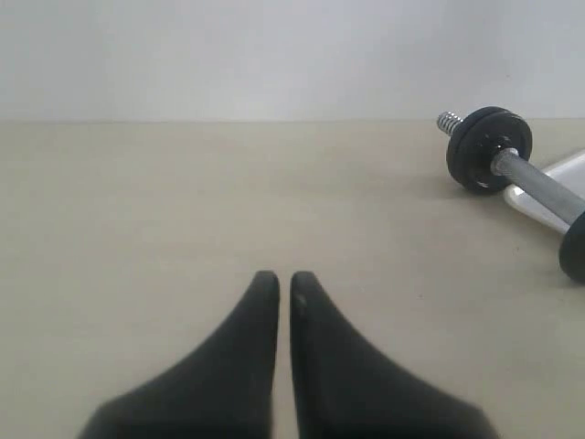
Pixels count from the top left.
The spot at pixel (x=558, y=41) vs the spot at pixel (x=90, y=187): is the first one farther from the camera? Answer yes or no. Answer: yes
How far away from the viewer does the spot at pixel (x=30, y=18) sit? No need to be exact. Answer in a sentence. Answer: The camera is 579mm from the spot at pixel (x=30, y=18).
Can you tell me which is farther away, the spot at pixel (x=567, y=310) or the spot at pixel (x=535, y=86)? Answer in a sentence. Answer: The spot at pixel (x=535, y=86) lies farther out.
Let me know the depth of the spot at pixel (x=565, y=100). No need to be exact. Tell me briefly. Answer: Depth: 683mm.
